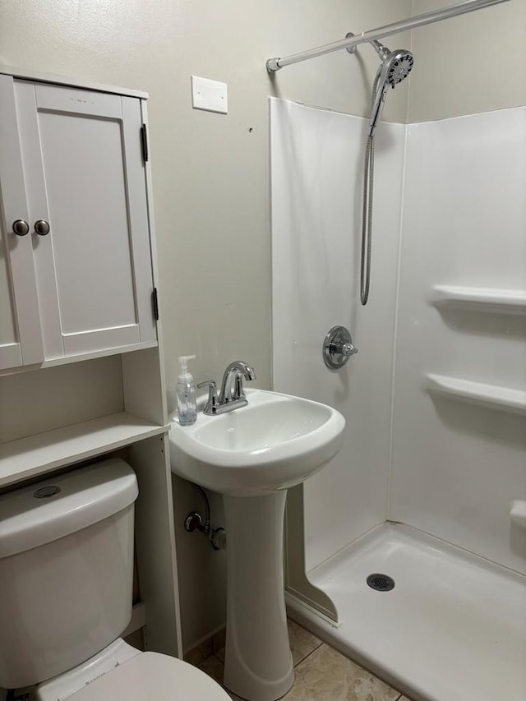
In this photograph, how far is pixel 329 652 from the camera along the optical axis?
1717 mm

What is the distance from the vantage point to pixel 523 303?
181 centimetres

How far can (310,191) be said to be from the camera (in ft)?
5.74

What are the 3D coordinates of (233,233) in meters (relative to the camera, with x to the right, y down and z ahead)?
(-0.09, -0.35, 1.57)

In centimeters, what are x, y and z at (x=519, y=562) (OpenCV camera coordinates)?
(97, 80, 199)

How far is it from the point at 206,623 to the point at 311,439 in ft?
2.89

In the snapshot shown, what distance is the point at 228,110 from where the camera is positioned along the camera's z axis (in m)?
1.49

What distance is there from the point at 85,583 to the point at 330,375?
1079mm

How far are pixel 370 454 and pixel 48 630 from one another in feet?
4.63

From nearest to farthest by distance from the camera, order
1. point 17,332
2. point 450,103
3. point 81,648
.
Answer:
point 17,332
point 81,648
point 450,103

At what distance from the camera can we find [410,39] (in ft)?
6.68

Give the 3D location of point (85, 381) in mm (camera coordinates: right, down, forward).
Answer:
(-455, 80, 1351)

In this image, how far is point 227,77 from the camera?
1468mm

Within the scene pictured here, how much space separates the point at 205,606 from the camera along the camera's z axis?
172 cm

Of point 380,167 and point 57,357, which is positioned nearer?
point 57,357

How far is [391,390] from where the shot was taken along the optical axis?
2.25 meters

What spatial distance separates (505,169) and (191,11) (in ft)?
3.83

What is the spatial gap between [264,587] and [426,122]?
5.73 ft

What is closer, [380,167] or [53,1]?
[53,1]

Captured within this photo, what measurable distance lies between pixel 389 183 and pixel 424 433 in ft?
3.37

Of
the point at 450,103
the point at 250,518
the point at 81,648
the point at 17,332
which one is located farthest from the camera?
the point at 450,103

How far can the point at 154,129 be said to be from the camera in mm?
1347

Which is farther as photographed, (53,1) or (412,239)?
(412,239)
